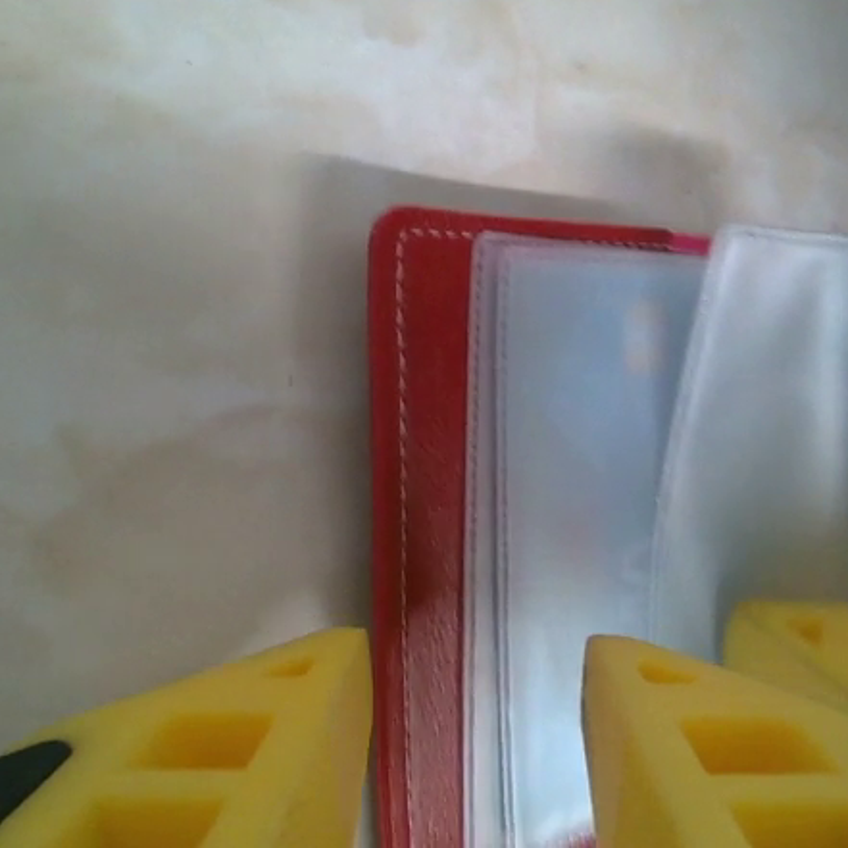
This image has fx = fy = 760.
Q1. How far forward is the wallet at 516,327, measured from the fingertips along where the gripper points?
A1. ~0.036 metres

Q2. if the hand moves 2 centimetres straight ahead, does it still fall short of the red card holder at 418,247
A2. yes

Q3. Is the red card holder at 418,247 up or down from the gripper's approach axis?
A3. up

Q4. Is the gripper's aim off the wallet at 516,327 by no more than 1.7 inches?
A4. yes

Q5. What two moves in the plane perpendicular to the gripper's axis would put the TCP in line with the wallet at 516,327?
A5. right by 0.006 metres, up by 0.031 metres

